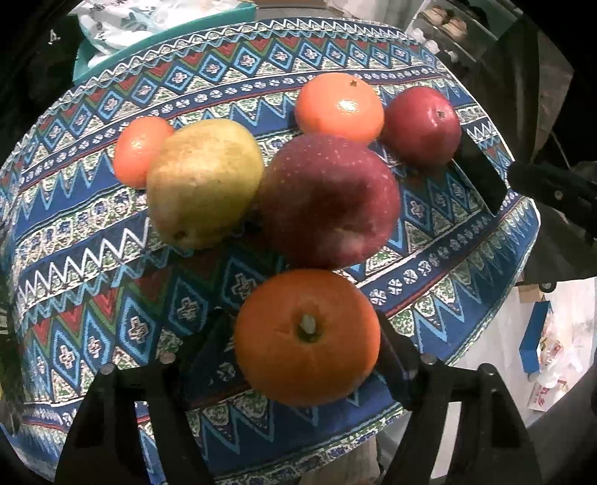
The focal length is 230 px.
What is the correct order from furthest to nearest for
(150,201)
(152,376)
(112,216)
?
(112,216) > (150,201) > (152,376)

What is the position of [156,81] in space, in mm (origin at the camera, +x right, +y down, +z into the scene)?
(-135, -164, 142)

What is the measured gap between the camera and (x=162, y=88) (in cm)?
14.4

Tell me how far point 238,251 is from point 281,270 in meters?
0.028

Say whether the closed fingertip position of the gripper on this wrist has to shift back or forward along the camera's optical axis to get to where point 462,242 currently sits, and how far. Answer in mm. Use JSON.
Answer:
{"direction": "forward", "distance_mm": 26}

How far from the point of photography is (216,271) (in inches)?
5.09

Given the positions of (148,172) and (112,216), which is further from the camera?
(112,216)

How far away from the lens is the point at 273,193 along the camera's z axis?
0.088 metres

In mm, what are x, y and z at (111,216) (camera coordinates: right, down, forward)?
(-127, -24, 117)

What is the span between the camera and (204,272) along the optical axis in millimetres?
128

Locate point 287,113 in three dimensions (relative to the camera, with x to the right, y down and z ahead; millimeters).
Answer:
(-8, -116, 168)

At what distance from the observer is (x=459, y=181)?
185 millimetres

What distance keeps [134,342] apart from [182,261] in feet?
0.197

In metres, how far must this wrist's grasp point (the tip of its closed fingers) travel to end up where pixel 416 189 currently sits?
0.141

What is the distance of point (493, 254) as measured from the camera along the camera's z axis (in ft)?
0.498

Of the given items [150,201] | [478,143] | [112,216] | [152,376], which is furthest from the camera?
[478,143]

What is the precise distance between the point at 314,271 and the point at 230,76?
0.200 m

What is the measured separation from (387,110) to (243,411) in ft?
0.792

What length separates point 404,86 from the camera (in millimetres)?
207

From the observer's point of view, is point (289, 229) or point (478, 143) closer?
point (289, 229)

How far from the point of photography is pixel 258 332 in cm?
7.5

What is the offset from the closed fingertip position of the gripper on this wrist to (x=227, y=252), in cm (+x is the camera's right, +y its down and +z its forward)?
(-4.1, -3.4, 0.3)

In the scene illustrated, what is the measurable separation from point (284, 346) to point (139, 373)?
5.7 cm

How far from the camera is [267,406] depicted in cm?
10.5

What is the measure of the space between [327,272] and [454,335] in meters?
0.107

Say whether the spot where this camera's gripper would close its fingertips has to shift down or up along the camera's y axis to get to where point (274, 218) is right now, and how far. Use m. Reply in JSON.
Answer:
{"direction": "up", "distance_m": 0.048}

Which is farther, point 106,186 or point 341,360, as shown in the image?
point 106,186
